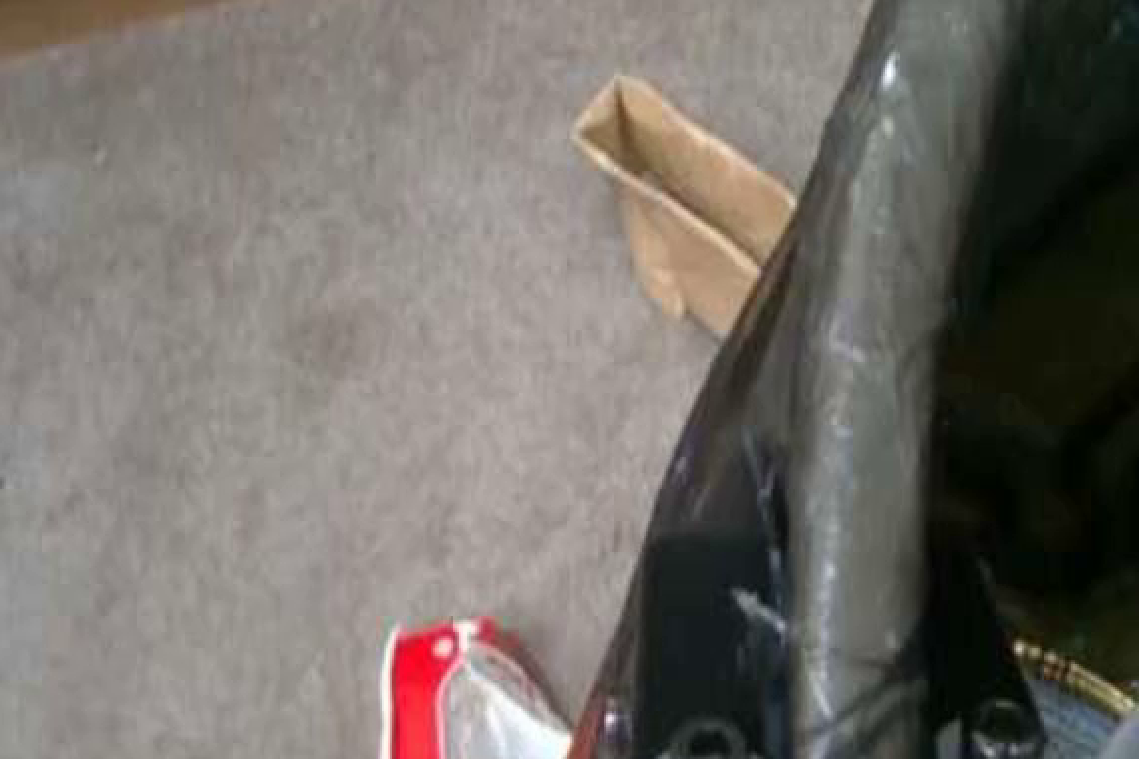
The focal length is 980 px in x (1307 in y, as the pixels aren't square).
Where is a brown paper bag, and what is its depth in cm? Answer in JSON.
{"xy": [704, 219], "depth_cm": 54.4}
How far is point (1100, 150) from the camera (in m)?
0.183
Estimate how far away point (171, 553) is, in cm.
57.6
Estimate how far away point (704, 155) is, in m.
0.524
